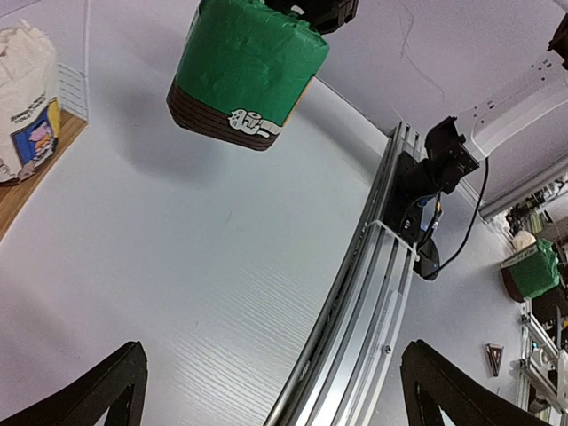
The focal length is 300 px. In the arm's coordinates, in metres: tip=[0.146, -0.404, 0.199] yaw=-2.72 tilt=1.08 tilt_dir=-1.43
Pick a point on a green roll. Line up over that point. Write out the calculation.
Green roll: pixel (251, 58)
Spot straight below the gripper: (178, 369)
Error right in the picture ≈ -0.014 m (as if seen from straight overhead; perspective puts the point's pixel right of the landing spot)
Error up in the picture ≈ 0.193 m
Picture right, in the arm's axes = (cos(yaw), sin(yaw)) = (cos(-2.72), sin(-2.72)) = (-0.912, -0.409)
Picture up, in the arm's axes = (-sin(yaw), cos(yaw)) = (0.409, -0.912)
Move = error right * picture right + error up * picture up = -0.014 * (-0.912, -0.409) + 0.193 * (0.409, -0.912) = (0.092, -0.170) m
Goal = tip + move = (0.146, -0.404) + (0.092, -0.170) = (0.238, -0.574) m
Distance to move = sqrt(0.092^2 + (-0.170)^2) = 0.193 m
Already lined up (within 0.02 m)? 0.193 >= 0.02, so no
